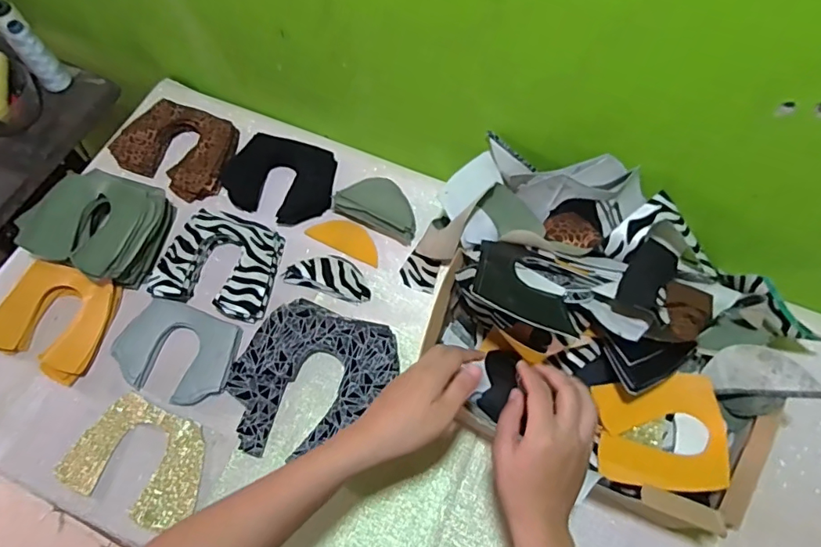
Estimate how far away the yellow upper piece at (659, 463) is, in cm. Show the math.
Edges: (592, 458), (729, 458)
Real size ≈ 13.9 cm
Size in pixels = 729 - 592 = 137 px
Focal length ≈ 520 px
Distance from the camera = focal length × real size / size in pixels = 520 × 13.9 / 137 = 52.8 cm
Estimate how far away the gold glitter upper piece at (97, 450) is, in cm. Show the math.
Edges: (75, 443), (195, 507)
Real size ≈ 16.3 cm
Size in pixels = √((195 - 75)² + (507 - 443)²) = 136 px
Distance from the camera = focal length × real size / size in pixels = 520 × 16.3 / 136 = 62.3 cm
